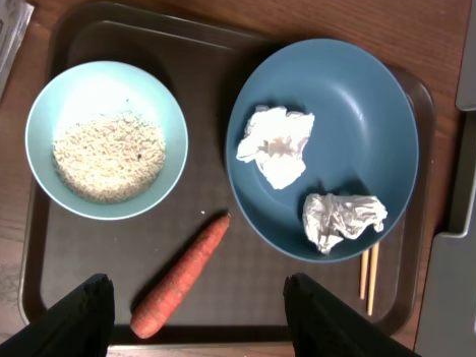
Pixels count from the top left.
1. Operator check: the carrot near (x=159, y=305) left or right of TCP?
Going by the photo, left.
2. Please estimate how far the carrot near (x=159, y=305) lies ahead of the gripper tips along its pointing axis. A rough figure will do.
Approximately 13 cm.
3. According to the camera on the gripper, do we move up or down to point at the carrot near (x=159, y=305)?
Down, in its own frame.
